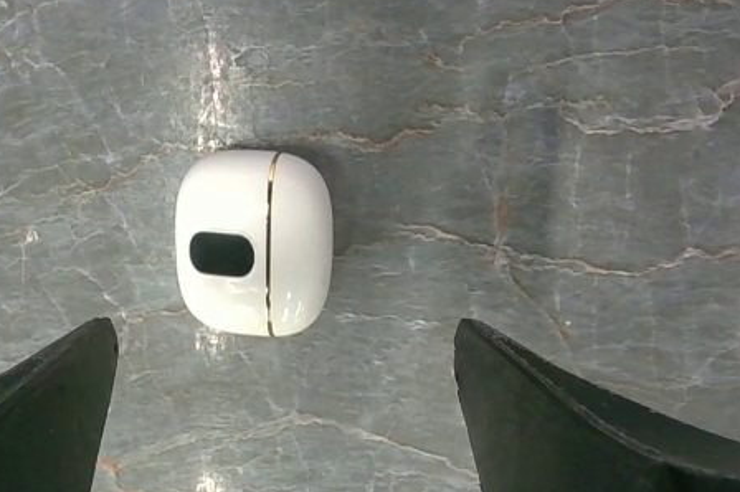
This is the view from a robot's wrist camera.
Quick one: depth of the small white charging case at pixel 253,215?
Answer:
about 173 mm
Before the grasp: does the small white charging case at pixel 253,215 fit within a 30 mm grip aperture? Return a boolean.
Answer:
false
